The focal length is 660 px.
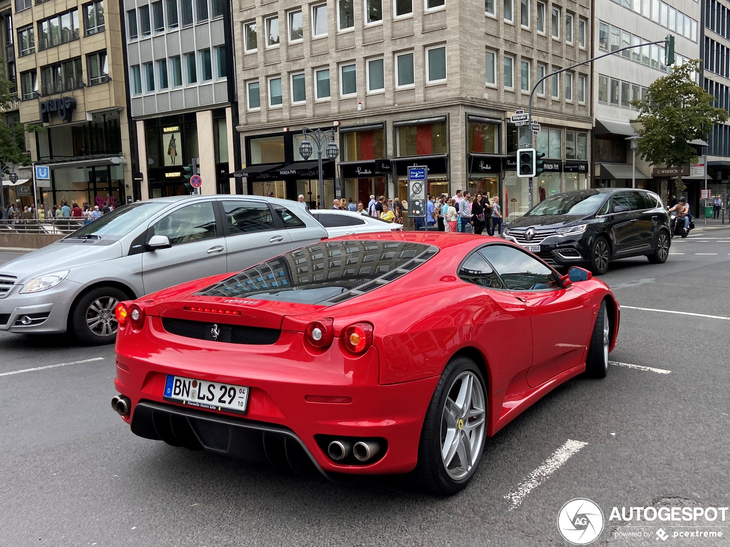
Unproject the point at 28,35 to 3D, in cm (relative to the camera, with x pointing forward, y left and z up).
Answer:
(4906, 2484, 1761)

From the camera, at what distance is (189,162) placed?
41.3 m

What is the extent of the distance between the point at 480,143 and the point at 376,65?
6443 mm

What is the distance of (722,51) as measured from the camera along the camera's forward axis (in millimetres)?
57750

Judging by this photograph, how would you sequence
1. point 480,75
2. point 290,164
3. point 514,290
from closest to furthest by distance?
point 514,290 → point 480,75 → point 290,164

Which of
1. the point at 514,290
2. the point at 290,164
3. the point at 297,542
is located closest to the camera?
the point at 297,542

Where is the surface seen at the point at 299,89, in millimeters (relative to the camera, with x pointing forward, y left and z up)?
(35812, 3559, 9924)

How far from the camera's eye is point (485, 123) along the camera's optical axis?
103 ft

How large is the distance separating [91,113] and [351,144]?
2158 cm

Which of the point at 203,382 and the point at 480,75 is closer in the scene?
the point at 203,382

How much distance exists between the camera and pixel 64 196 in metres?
49.0

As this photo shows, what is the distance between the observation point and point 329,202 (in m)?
36.0

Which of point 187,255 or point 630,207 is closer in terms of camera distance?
point 187,255

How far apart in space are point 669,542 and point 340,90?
1291 inches

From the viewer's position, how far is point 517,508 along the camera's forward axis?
323cm

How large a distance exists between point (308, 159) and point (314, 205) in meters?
2.61

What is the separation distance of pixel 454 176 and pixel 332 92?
843 centimetres

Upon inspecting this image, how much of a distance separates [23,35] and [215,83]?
68.5 feet

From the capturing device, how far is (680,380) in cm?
547

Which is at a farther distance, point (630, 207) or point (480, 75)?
point (480, 75)

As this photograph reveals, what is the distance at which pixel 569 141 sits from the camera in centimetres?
3866

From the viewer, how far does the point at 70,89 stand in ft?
151

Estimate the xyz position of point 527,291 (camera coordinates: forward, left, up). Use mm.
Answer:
(4402, -1078, -120)
